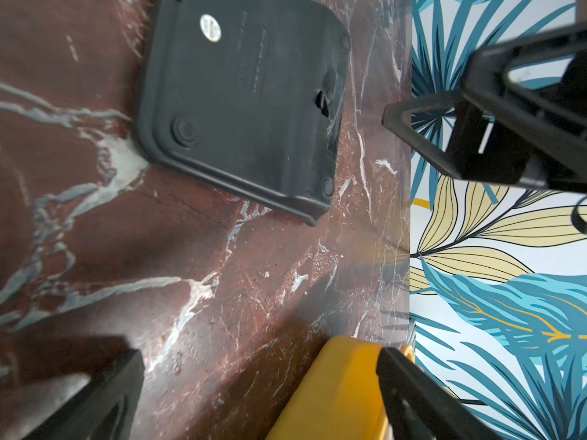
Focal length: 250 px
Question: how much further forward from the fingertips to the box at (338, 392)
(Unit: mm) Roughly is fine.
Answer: 39 millimeters

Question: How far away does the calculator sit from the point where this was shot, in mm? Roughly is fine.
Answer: 112 millimeters

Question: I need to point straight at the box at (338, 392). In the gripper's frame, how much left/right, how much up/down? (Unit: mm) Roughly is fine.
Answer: 54 millimeters right / 89 millimeters down

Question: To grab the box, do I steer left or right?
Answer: Right

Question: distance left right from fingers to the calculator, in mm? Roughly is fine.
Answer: 7 millimeters left

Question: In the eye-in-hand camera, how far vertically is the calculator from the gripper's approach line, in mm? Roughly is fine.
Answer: 82 millimeters up

